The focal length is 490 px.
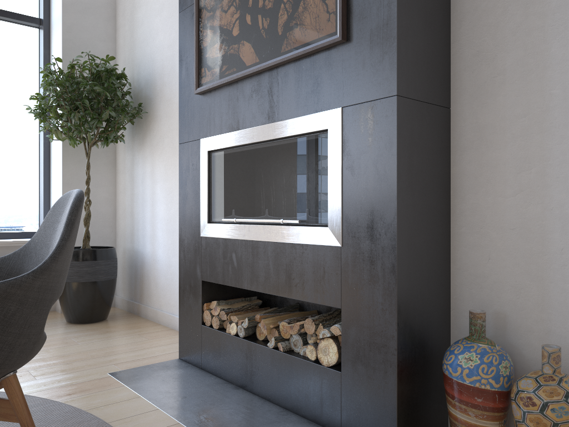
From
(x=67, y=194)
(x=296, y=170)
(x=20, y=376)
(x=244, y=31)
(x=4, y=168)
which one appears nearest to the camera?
(x=67, y=194)

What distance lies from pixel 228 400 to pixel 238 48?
5.20 ft

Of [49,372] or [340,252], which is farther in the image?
[49,372]

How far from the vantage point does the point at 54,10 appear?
13.8 feet

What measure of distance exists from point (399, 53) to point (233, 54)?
0.95 metres

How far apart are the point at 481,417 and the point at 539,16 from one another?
4.19 feet

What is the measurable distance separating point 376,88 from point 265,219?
78 centimetres

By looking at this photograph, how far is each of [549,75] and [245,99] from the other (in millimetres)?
1245

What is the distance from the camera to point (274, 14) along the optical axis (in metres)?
2.08

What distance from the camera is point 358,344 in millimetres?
1743

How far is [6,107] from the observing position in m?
4.18

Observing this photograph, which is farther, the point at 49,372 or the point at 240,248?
the point at 49,372

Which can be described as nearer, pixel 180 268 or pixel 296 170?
pixel 296 170

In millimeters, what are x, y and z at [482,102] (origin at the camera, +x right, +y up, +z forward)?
(693, 391, 1728)

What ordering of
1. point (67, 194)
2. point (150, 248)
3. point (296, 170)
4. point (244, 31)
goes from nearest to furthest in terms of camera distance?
point (67, 194) < point (296, 170) < point (244, 31) < point (150, 248)

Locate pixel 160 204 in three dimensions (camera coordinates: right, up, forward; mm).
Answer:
(-921, 64, 3655)

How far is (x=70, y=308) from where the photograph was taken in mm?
3575

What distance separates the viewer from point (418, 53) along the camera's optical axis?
169cm

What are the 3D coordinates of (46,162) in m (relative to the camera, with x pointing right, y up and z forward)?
(-2.06, 0.44, 4.26)

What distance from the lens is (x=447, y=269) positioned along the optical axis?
5.93ft

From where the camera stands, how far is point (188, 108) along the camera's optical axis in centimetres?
268

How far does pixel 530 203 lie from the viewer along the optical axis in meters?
1.60

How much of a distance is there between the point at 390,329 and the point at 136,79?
10.4ft
